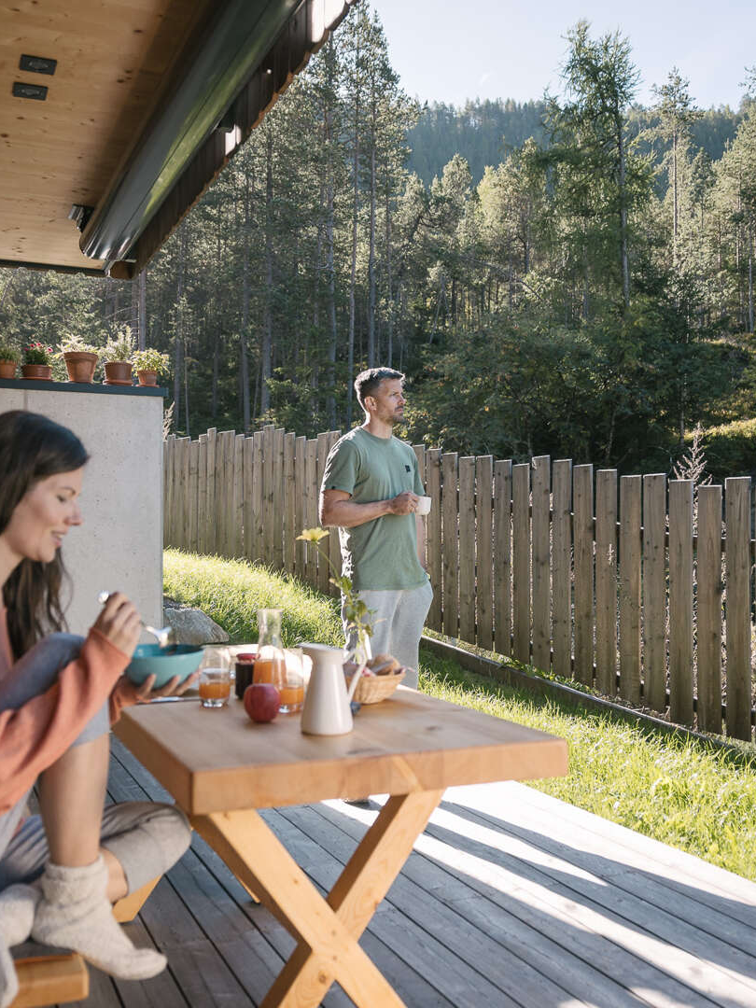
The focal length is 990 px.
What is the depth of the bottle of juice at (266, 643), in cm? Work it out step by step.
Opposite edges: (272, 607), (267, 683)
Real span ≈ 19.9 cm
Apparent span = √((272 − 267)² + (683 − 607)²) = 76 px
Distance = focal length × real span ÷ apparent span = 990 × 19.9 ÷ 76 = 259.2 cm
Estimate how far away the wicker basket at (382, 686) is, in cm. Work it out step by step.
Opposite edges: (352, 699), (405, 675)
Real span ≈ 14.6 cm
Apparent span = √((405 − 352)² + (699 − 675)²) = 58 px
Distance = focal length × real span ÷ apparent span = 990 × 14.6 ÷ 58 = 249.2 cm
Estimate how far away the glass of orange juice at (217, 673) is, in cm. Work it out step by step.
Opposite edges: (216, 646), (214, 707)
Real span ≈ 15.6 cm
Apparent span = √((216 − 214)² + (707 − 646)²) = 61 px
Distance = focal length × real span ÷ apparent span = 990 × 15.6 ÷ 61 = 253.2 cm
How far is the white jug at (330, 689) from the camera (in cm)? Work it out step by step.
Opposite edges: (327, 645), (326, 736)
Real span ≈ 20.4 cm
Apparent span = √((327 − 326)² + (736 − 645)²) = 91 px
Distance = focal length × real span ÷ apparent span = 990 × 20.4 ÷ 91 = 221.9 cm
